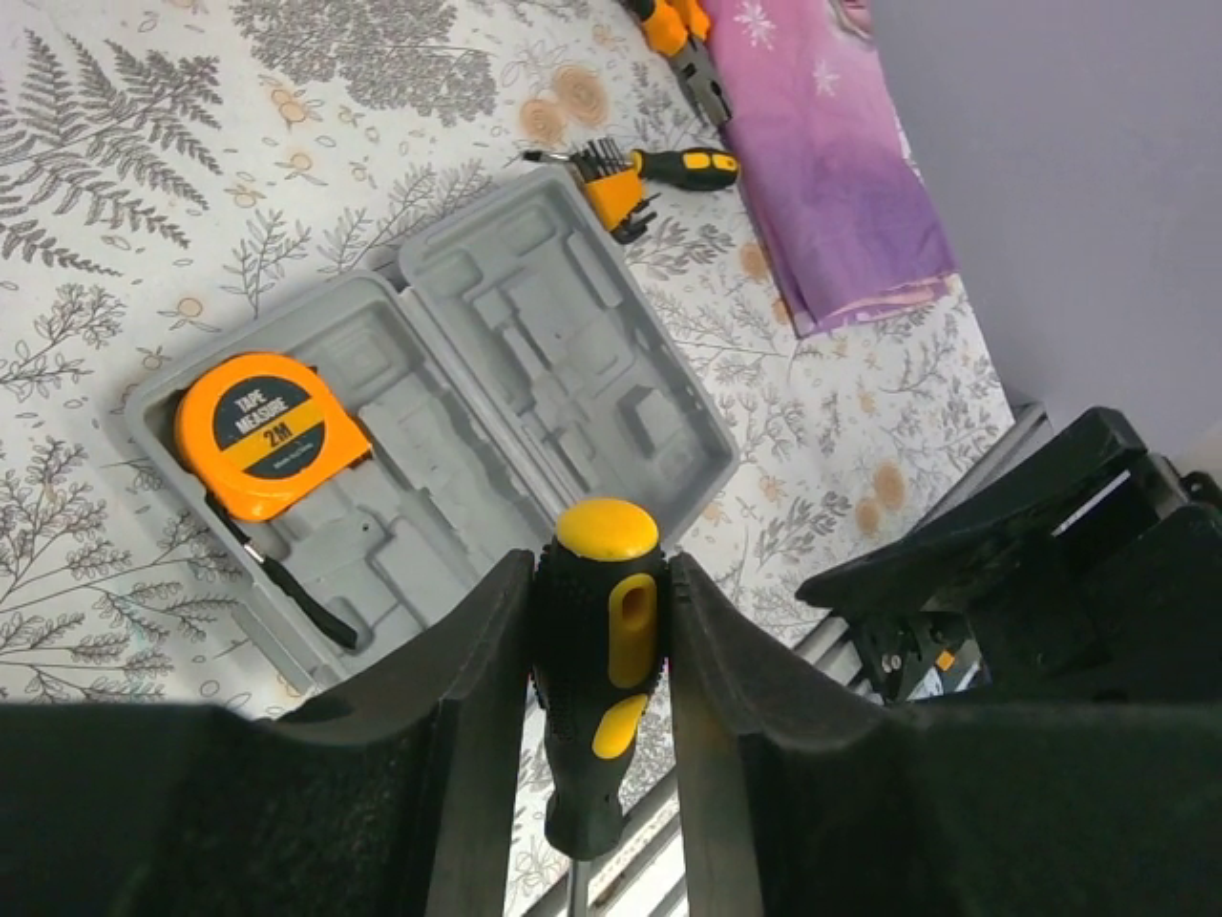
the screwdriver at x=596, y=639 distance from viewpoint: 12.9 cm.
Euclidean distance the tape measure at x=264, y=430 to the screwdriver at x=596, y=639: 20.4 cm.
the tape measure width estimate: 5.8 cm.
